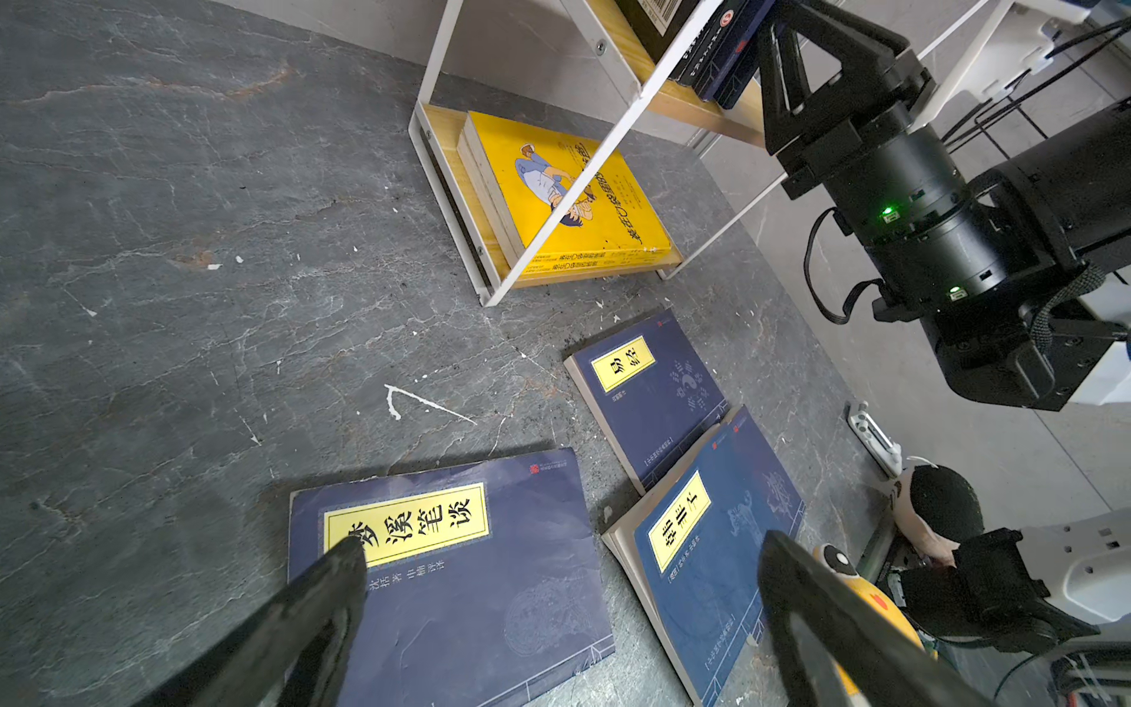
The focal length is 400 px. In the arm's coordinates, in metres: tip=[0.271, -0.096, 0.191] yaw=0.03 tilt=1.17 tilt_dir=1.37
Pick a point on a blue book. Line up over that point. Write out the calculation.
Blue book: at (642, 376)
Where the gripper would land: (407, 618)
Error right in the picture ≈ 0.192 m
Error up in the picture ≈ 0.199 m
Picture right, in the arm's axes = (cos(yaw), sin(yaw)) = (cos(0.03), sin(0.03)) = (1.000, 0.030)
Picture up, in the arm's axes = (-sin(yaw), cos(yaw)) = (-0.030, 1.000)
Move = error right * picture right + error up * picture up = 0.192 * (1.000, 0.030) + 0.199 * (-0.030, 1.000) = (0.186, 0.205) m
Target = tip + move = (0.271, -0.096) + (0.186, 0.205) = (0.457, 0.109) m
Distance to move = sqrt(0.186^2 + 0.205^2) = 0.277 m
Lined up to begin with (within 0.02 m)? 0.277 >= 0.02, so no
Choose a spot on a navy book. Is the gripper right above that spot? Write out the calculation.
Navy book: at (732, 499)
Where the gripper would land: (407, 618)
Error right in the picture ≈ 0.284 m
Error up in the picture ≈ 0.097 m
Picture right, in the arm's axes = (cos(yaw), sin(yaw)) = (cos(0.03), sin(0.03)) = (1.000, 0.030)
Picture up, in the arm's axes = (-sin(yaw), cos(yaw)) = (-0.030, 1.000)
Move = error right * picture right + error up * picture up = 0.284 * (1.000, 0.030) + 0.097 * (-0.030, 1.000) = (0.281, 0.106) m
Target = tip + move = (0.271, -0.096) + (0.281, 0.106) = (0.552, 0.010) m
Distance to move = sqrt(0.281^2 + 0.106^2) = 0.300 m
Lined up (within 0.02 m)? 0.300 >= 0.02, so no
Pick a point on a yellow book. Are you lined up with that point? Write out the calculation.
Yellow book: at (528, 160)
Where the gripper would land: (407, 618)
Error right in the picture ≈ 0.021 m
Error up in the picture ≈ 0.334 m
Picture right, in the arm's axes = (cos(yaw), sin(yaw)) = (cos(0.03), sin(0.03)) = (1.000, 0.030)
Picture up, in the arm's axes = (-sin(yaw), cos(yaw)) = (-0.030, 1.000)
Move = error right * picture right + error up * picture up = 0.021 * (1.000, 0.030) + 0.334 * (-0.030, 1.000) = (0.011, 0.335) m
Target = tip + move = (0.271, -0.096) + (0.011, 0.335) = (0.282, 0.239) m
Distance to move = sqrt(0.011^2 + 0.335^2) = 0.335 m
Lined up (within 0.02 m)? 0.335 >= 0.02, so no
